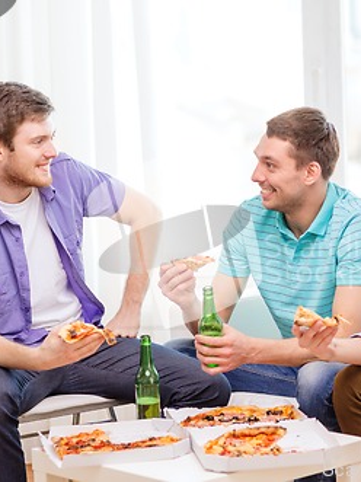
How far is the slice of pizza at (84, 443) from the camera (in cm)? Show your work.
Edge pixels: (53, 448), (108, 438)
Real span ≈ 11.7 cm
Span in pixels = √((108 − 53)² + (448 − 438)²) = 56 px
Focal length ≈ 1230 px
Distance from the camera = focal length × real span / span in pixels = 1230 × 11.7 / 56 = 257.0 cm
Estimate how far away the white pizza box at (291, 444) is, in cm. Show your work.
Edge pixels: (193, 453), (337, 441)
Real span ≈ 29.0 cm
Span in pixels = √((337 − 193)² + (453 − 441)²) = 144 px
Distance from the camera = focal length × real span / span in pixels = 1230 × 29.0 / 144 = 247.7 cm
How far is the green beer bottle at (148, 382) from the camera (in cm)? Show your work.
Edge pixels: (144, 334), (149, 419)
Real span ≈ 20.6 cm
Span in pixels = √((149 − 144)² + (419 − 334)²) = 85 px
Distance from the camera = focal length × real span / span in pixels = 1230 × 20.6 / 85 = 298.1 cm
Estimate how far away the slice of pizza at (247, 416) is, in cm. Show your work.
Edge pixels: (181, 420), (298, 411)
Real span ≈ 25.9 cm
Span in pixels = √((298 − 181)² + (420 − 411)²) = 117 px
Distance from the camera = focal length × real span / span in pixels = 1230 × 25.9 / 117 = 272.3 cm
